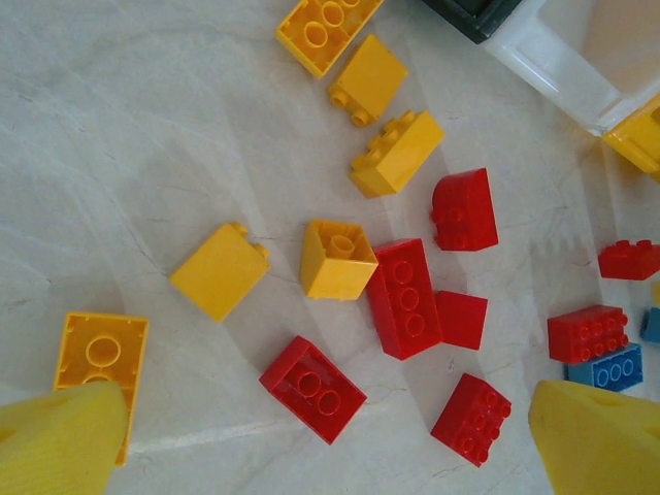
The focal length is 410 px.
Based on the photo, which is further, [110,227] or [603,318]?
[603,318]

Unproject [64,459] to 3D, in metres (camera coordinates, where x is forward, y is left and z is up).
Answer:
(0.073, 0.047, -0.038)

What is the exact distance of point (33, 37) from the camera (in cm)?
17.4

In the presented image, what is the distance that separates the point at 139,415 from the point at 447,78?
268 mm

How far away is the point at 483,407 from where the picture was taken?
0.849 ft

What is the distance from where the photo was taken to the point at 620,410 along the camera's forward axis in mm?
72

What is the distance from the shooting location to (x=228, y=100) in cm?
20.9

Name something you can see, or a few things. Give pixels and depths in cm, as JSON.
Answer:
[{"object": "red brick", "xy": [312, 389], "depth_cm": 20.7}]

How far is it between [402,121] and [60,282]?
0.616ft

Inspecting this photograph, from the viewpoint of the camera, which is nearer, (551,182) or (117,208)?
(117,208)

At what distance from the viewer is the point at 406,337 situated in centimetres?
23.2

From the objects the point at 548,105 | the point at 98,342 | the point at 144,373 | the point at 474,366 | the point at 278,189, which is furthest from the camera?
the point at 548,105

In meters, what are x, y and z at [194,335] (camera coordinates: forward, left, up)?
(0.204, 0.065, -0.044)

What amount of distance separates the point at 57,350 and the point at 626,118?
0.371 meters

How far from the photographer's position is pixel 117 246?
18.9 centimetres

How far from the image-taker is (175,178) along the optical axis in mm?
199

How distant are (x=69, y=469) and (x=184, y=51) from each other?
0.618 feet

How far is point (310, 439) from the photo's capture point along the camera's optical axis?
0.231 m
